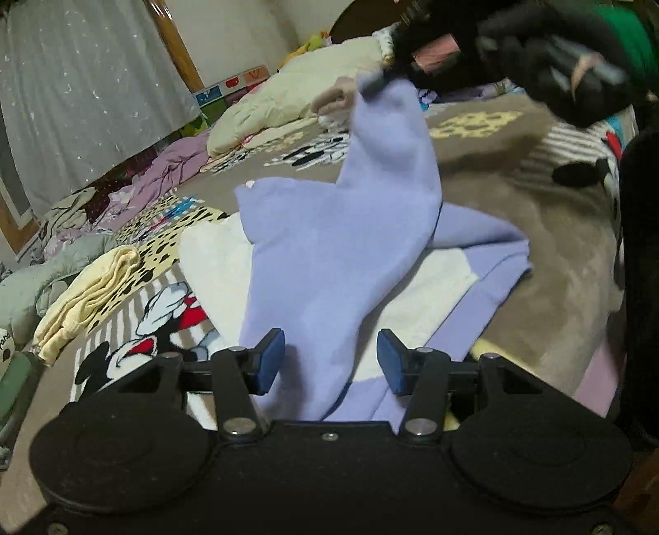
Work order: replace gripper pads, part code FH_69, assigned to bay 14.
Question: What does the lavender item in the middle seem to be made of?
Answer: It seems to be made of soft fabric.

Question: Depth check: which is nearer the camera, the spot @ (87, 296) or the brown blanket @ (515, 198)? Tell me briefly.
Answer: That's the brown blanket.

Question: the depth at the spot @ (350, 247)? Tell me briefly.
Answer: Around 0.219 metres.

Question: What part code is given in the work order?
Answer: FH_69

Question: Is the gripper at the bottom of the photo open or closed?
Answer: Open

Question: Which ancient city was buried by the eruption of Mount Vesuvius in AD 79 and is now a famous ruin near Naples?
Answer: The city was Pompeii.

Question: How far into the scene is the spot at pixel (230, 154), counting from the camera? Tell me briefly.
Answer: I'd estimate 1.127 metres.

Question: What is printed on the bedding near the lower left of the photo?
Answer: It shows a black, white and red cartoon mouse on a striped background.

